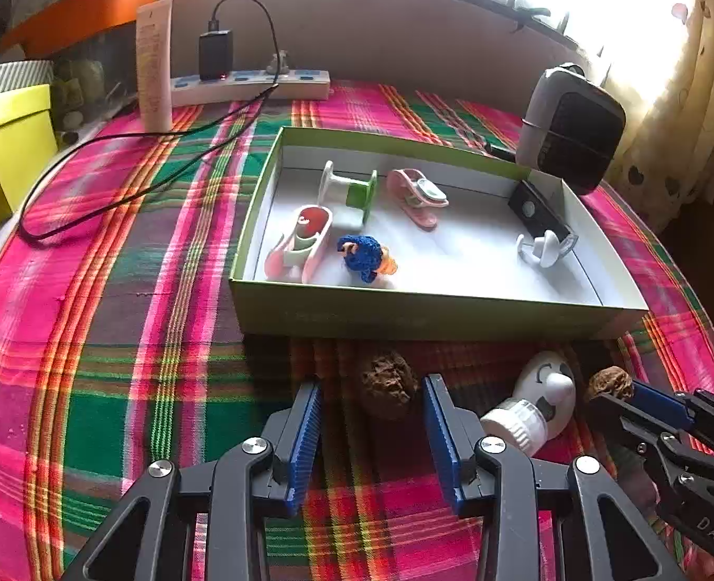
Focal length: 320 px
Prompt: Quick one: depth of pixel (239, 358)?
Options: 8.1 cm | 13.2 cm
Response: 13.2 cm

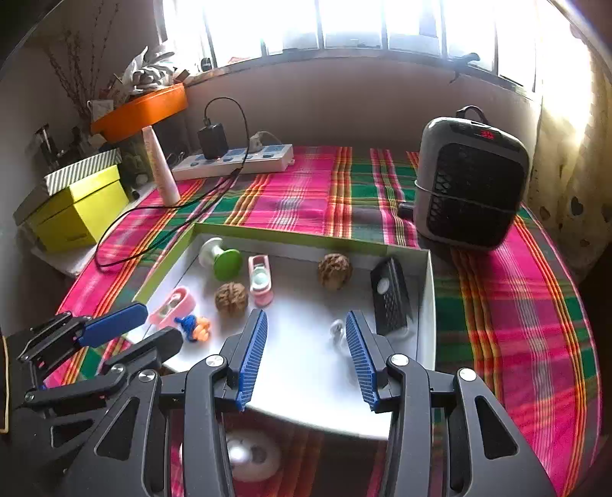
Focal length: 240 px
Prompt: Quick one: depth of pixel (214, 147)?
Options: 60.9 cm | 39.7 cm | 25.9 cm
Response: 39.7 cm

